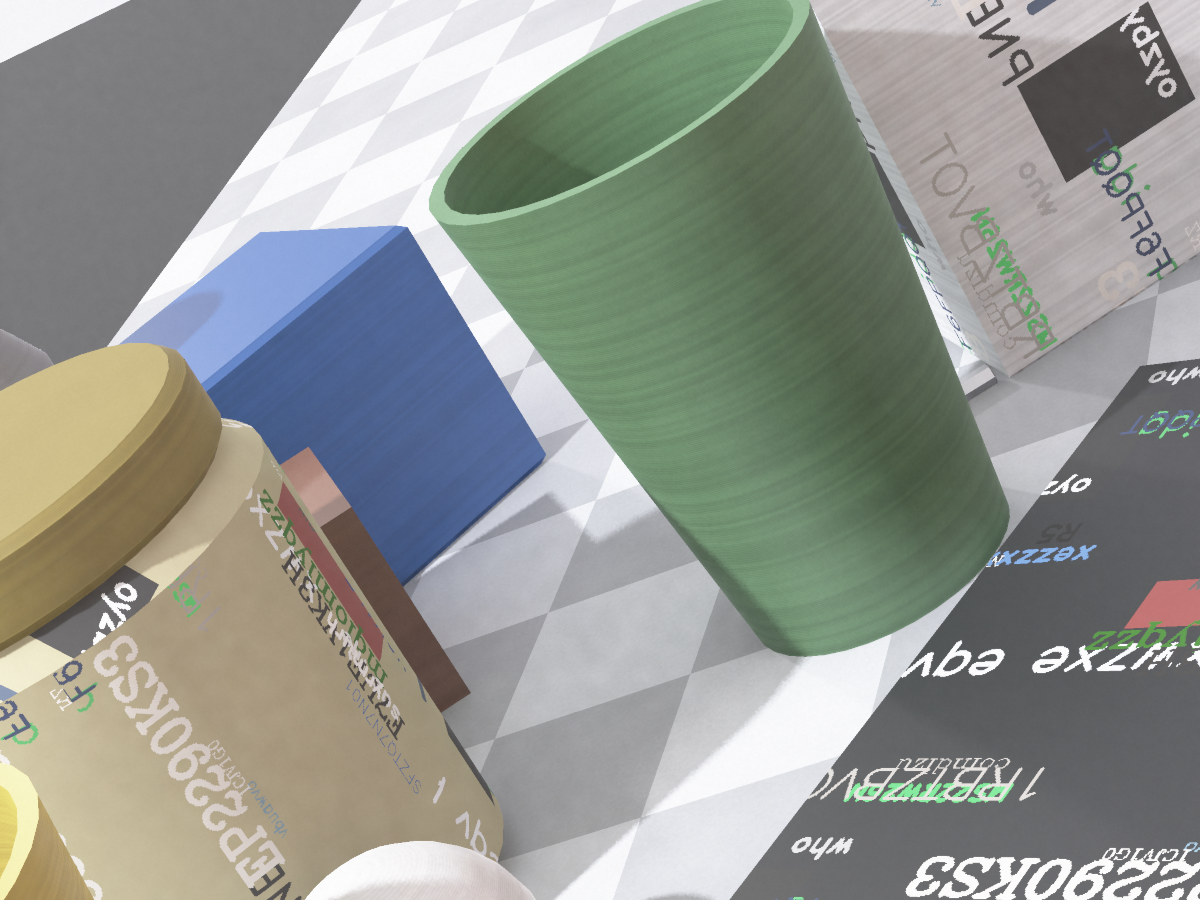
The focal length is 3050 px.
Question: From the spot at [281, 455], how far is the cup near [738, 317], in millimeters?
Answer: 165

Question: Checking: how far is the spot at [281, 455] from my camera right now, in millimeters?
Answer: 627

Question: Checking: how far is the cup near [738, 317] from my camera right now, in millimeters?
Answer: 489

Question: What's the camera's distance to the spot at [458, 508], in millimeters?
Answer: 652

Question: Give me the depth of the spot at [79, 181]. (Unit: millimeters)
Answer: 4509

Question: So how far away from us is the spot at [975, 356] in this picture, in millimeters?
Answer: 598

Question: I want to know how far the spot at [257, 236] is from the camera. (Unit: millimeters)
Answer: 690

